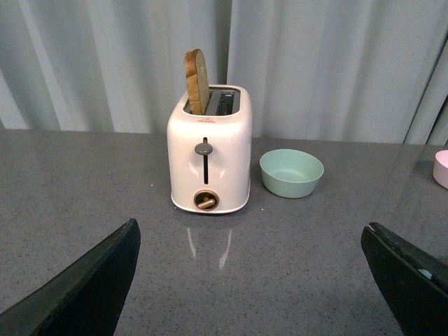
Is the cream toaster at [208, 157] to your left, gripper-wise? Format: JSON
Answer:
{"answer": true}
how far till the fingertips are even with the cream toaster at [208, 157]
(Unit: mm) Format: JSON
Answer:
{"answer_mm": 269}
